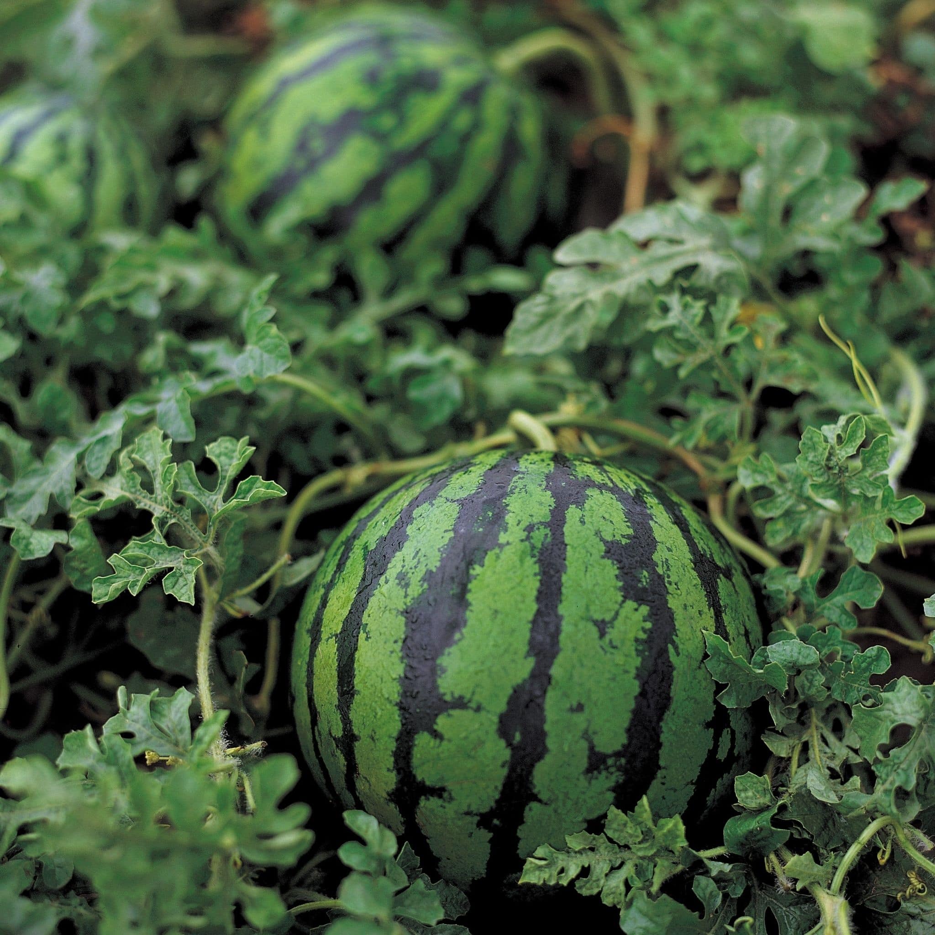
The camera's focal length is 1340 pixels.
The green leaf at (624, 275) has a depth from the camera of 77 cm.
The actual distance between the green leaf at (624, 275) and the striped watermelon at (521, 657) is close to 26 cm.
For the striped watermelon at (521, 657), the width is 22 cm.
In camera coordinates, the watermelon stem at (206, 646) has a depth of 67 cm.
